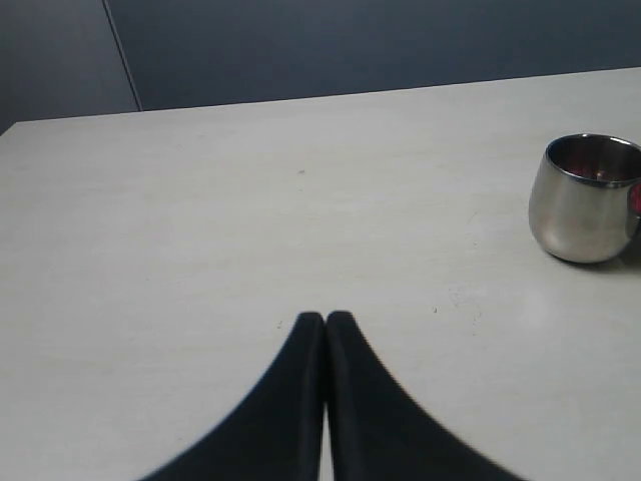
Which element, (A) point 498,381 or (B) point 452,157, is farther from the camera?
(B) point 452,157

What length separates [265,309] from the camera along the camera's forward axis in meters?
0.38

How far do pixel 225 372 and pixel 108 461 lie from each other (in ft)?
0.27

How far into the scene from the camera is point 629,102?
0.62 m

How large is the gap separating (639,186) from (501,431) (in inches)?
8.13

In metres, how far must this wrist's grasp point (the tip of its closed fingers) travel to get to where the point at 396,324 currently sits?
0.24

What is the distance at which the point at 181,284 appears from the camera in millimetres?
408

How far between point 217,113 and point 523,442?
557 millimetres

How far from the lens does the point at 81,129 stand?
2.228 feet

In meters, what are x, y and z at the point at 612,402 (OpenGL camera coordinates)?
(0.171, -0.107, -0.290)

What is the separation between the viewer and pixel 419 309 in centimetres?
36.2

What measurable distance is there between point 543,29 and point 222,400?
2.908 ft

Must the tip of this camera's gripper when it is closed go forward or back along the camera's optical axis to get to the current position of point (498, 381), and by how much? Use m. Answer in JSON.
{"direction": "forward", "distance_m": 0.188}

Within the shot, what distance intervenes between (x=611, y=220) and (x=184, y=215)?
36.7cm

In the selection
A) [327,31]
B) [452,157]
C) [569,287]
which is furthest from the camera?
[327,31]

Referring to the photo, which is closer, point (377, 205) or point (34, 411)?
point (34, 411)

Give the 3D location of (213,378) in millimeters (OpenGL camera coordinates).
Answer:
(-69, -106, -328)

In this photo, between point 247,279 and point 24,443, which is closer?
point 24,443

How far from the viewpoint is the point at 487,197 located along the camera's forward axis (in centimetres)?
47.3

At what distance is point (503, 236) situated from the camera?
423 millimetres

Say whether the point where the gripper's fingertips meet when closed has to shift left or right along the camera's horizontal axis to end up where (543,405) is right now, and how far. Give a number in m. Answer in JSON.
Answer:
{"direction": "right", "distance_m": 0.130}

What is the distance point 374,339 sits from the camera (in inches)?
13.40

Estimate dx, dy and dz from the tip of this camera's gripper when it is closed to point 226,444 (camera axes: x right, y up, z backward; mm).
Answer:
(-14, 2, 54)

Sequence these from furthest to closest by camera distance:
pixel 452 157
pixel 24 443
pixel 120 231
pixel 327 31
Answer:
1. pixel 327 31
2. pixel 452 157
3. pixel 120 231
4. pixel 24 443

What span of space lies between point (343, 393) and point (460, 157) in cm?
49.5

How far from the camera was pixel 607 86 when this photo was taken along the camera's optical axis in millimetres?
667

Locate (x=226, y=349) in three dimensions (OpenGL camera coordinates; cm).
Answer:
(-6.5, -9.2, -34.7)
